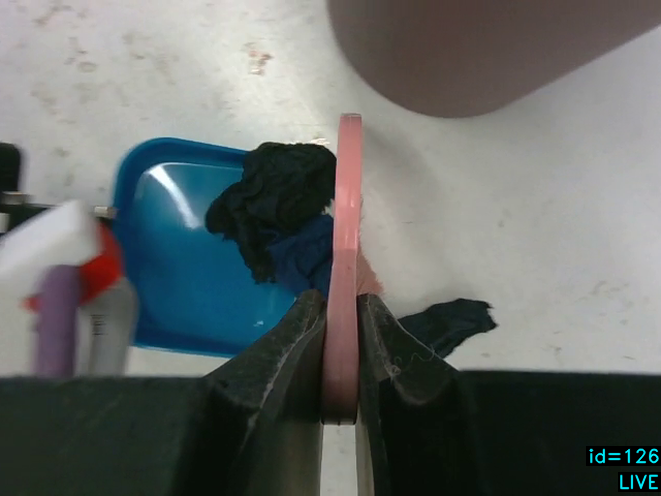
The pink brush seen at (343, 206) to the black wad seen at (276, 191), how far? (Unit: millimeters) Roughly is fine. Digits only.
114
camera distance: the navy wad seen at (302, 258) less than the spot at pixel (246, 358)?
No.
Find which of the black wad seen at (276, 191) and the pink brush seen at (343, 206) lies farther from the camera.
black wad
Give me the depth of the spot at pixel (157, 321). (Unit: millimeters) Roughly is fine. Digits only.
268
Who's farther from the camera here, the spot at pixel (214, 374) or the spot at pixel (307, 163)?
spot at pixel (307, 163)
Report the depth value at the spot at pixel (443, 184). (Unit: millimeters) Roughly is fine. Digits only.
286
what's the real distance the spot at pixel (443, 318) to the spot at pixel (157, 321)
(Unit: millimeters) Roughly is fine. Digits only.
173
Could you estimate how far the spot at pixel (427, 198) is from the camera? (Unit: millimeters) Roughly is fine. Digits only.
287
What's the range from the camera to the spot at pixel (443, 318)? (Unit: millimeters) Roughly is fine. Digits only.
279
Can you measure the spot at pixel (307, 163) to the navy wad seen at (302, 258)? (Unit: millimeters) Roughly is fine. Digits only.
52
